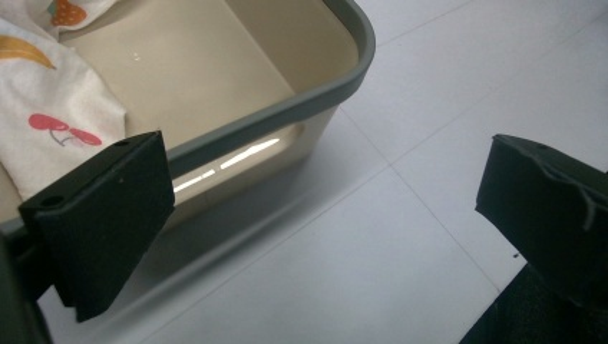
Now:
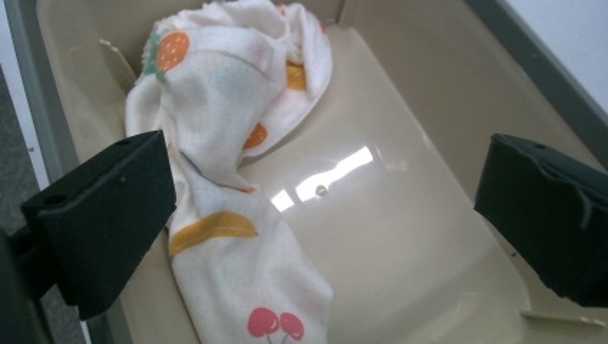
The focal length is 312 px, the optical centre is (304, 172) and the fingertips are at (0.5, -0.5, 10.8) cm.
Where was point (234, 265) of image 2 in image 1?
[23, 82]
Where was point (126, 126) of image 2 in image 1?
out of view
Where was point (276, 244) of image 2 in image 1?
[83, 85]
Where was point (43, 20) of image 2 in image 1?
out of view
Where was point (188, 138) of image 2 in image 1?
out of view
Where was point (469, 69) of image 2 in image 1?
out of view
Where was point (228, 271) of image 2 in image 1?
[16, 84]
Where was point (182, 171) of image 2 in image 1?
out of view
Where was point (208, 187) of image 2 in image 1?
out of view
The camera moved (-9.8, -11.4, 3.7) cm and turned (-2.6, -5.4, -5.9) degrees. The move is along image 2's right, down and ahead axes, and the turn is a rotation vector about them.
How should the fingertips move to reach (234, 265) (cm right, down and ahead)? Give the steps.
Same point in image 1: (23, 82)
Lens distortion: small
With the camera's turn undone = (23, 82) rotated by (2.6, 5.4, 5.9) degrees = (79, 48)
Shift in y = 48 − 265 = -217 px
Pixels from centre = 48 − 172 = -124 px
Depth = (focal length × move down − pixels from centre × move ahead) / shift = (312 × (-11.4) − (-124) × 3.7) / (-217) = (-3556.8 − (-458.8)) / (-217) = -3098 / (-217) = 14.3 cm
Right of the camera = (x − centre x) × depth / focal length = (234 − 304) × 14.3 / 312 = -3.2 cm
Down from the camera = (y − centre y) × depth / focal length = (265 − 172) × 14.3 / 312 = 4.3 cm
From the fingertips = (right, down, depth) − fingertips = (-3.2, 4.3, 14.3) − (0.5, -0.5, 10.8) = (-3.7, 4.8, 3.5) cm
Between the fingers? no
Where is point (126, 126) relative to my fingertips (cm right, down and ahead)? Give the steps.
Same point in image 1: out of view, so can't triangulate
Depth ≈ 16.2 cm
Right of the camera = (x − centre x) × depth / focal length = (126 − 304) × 16.2 / 312 = -9.2 cm
Down from the camera = (y − centre y) × depth / focal length = (126 − 172) × 16.2 / 312 = -2.4 cm
From the fingertips = (right, down, depth) − fingertips = (-9.2, -2.4, 16.2) − (0.5, -0.5, 10.8) = (-9.7, -1.9, 5.4) cm
Between the fingers? no
